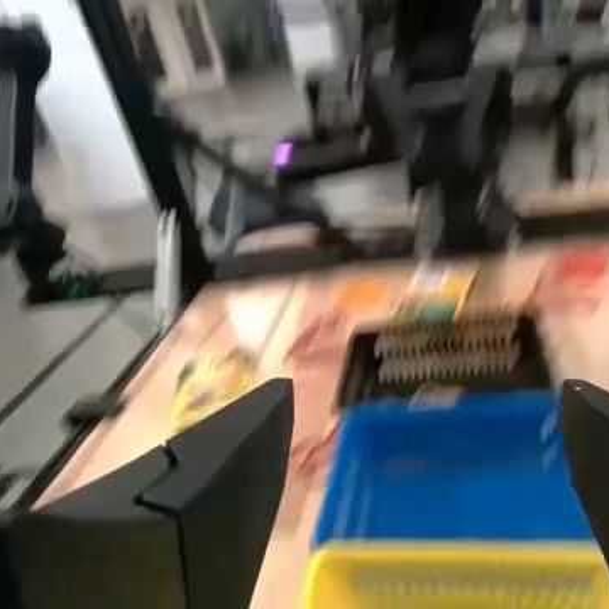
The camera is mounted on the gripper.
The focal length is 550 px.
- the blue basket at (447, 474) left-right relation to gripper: right
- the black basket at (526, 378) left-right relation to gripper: right
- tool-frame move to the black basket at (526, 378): right by 11.4 cm, down by 15.7 cm, forward by 30.5 cm
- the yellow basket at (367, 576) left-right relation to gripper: left
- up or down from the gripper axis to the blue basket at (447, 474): down
